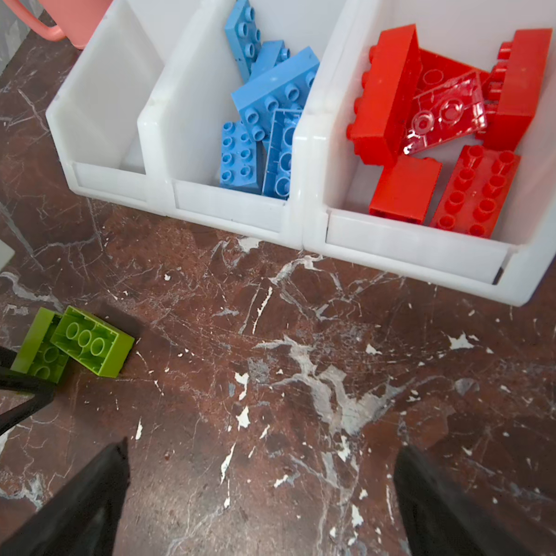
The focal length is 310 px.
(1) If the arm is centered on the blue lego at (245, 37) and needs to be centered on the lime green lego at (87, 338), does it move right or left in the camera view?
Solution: Left.
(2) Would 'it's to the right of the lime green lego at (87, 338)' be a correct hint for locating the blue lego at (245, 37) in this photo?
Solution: Yes.
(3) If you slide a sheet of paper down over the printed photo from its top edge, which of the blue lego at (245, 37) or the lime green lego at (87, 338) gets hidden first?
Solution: The blue lego.
